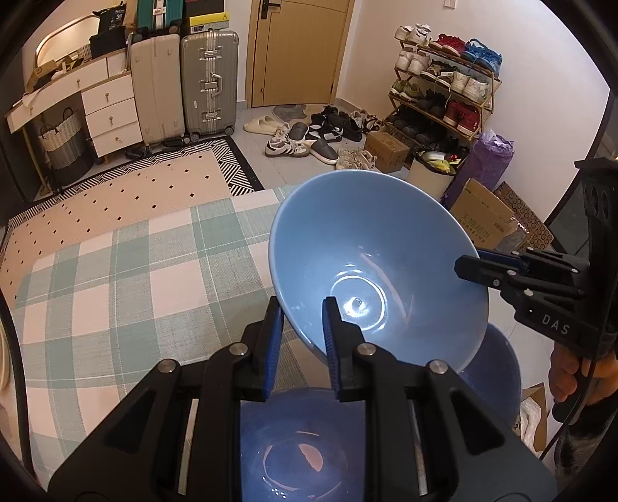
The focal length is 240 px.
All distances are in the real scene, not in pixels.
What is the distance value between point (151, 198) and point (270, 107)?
5.776 ft

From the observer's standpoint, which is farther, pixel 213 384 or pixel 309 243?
pixel 309 243

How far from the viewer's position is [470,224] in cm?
112.4

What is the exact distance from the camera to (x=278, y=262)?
0.14m

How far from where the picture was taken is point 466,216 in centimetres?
113.0

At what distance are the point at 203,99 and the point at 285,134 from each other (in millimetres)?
701

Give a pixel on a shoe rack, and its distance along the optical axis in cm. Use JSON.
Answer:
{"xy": [444, 93], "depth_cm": 125.6}

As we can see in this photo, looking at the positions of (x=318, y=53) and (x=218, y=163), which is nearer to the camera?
(x=218, y=163)

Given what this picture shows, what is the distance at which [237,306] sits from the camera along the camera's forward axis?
0.32 m

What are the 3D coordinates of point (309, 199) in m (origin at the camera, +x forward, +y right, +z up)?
(0.183, 0.006, 0.033)

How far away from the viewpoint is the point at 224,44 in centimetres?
112.9

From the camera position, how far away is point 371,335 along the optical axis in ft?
0.63

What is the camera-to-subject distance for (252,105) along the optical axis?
7.277ft

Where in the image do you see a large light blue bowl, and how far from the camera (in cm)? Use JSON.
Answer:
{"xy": [371, 247], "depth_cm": 23.1}

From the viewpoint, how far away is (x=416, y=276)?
217 mm

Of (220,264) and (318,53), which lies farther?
(318,53)

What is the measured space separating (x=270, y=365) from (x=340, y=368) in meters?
0.03

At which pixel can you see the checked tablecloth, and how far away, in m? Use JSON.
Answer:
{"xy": [116, 278], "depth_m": 0.301}

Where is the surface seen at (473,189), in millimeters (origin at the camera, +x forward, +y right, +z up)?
(1056, 969, 294)

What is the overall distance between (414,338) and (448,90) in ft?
5.52

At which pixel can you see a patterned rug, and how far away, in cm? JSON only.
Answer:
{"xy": [116, 193], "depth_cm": 115.9}
